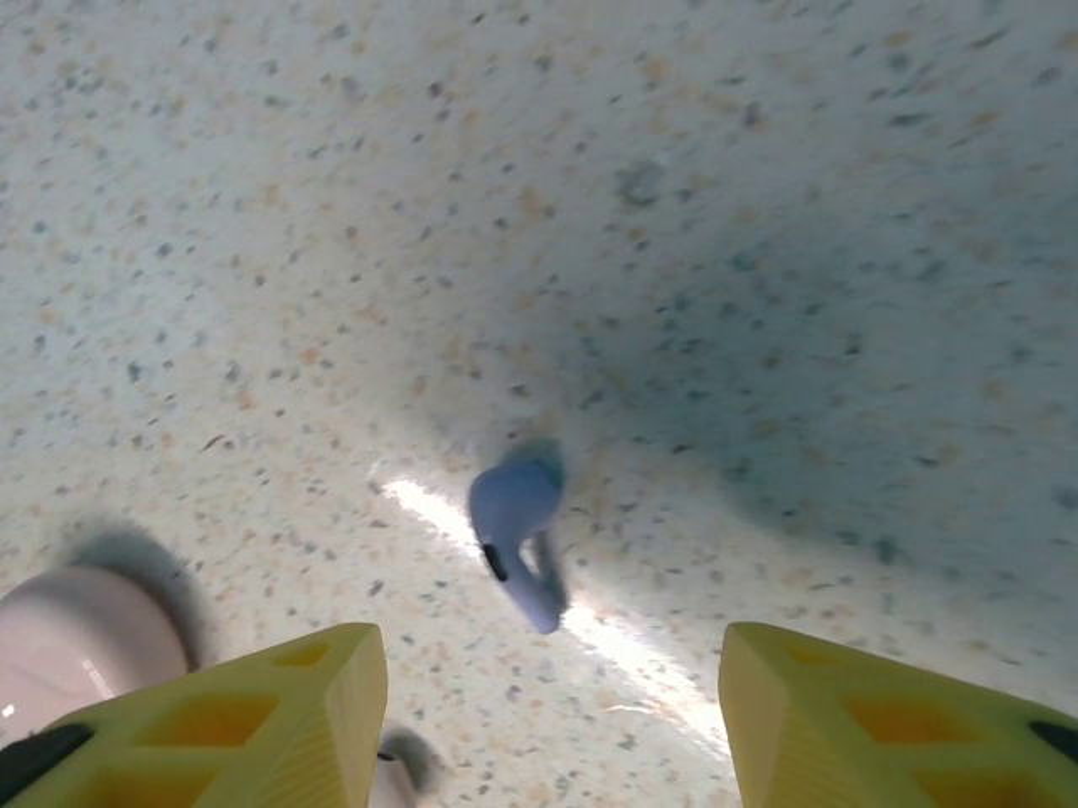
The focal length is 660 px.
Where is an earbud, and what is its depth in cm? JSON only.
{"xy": [514, 497], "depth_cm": 11.7}
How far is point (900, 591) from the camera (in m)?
0.108
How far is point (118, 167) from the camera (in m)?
0.137
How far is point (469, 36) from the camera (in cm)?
11.2
